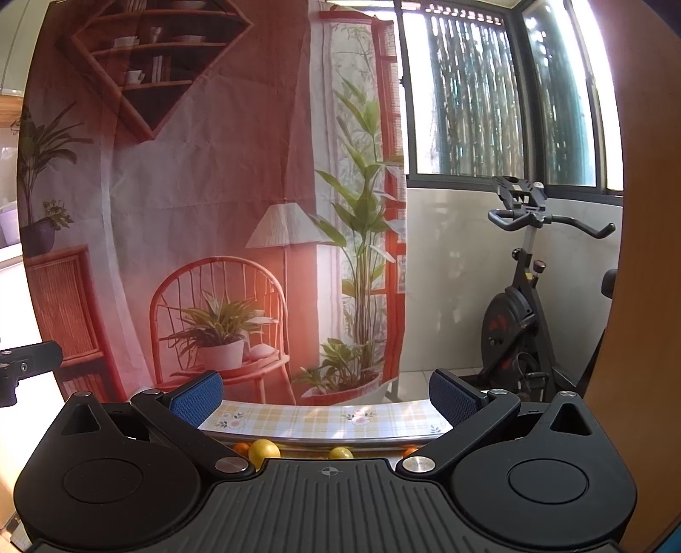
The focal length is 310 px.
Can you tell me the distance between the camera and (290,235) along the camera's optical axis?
0.906 meters

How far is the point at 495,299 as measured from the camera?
4.439 feet

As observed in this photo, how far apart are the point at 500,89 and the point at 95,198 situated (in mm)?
2020

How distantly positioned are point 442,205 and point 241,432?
1.344 metres

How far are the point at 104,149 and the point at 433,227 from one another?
1393 millimetres

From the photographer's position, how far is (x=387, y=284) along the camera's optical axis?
1.151 m

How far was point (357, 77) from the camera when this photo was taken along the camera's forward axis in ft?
2.909

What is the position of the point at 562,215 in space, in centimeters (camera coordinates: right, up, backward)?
(103.8, 36.1, -107.5)

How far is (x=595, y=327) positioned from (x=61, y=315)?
5.889 feet

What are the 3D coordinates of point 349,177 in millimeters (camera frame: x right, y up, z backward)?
(76, 381, -962)

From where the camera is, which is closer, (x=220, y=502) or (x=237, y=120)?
(x=220, y=502)

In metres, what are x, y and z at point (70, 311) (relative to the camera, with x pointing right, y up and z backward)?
(-0.656, -0.035, -0.621)

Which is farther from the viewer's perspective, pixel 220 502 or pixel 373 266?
pixel 373 266

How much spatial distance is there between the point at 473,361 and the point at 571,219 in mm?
964

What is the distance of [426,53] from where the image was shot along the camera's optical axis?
1.335 m

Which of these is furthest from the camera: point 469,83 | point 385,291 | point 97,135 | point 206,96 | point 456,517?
point 469,83

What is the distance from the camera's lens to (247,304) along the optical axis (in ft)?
2.921

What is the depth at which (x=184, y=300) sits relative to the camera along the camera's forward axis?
794 millimetres

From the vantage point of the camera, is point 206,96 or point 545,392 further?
point 545,392

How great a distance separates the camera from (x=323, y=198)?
3.060 feet

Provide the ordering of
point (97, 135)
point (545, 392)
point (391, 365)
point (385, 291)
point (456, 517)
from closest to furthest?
point (456, 517) → point (97, 135) → point (545, 392) → point (385, 291) → point (391, 365)

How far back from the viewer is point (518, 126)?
1.415 metres

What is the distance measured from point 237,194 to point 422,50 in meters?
1.468
